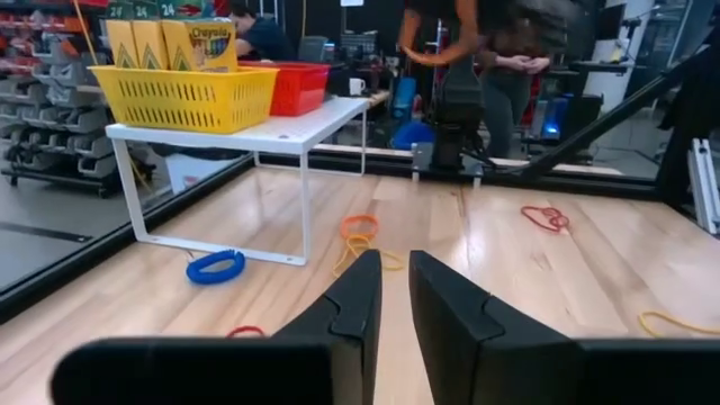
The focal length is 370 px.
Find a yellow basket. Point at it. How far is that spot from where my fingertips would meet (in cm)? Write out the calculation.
Where the fingertips would meet: at (396, 269), depth ≈ 11.0 cm
Yellow basket: at (214, 102), depth ≈ 33.1 cm
Ahead = object depth − fingertip depth = 33.1 − 11.0 = 22.1 cm
Right of the fingertips ≈ -14.6 cm
Down from the fingertips ≈ -11.3 cm
Straight-line distance = √(ahead² + right² + down²) = √(22.1² + (-14.6)² + (-11.3)²) = 28.8 cm
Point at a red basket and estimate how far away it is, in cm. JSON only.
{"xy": [300, 82], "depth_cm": 43.1}
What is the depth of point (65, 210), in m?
2.315
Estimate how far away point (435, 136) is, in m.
0.645
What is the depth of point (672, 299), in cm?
35.9
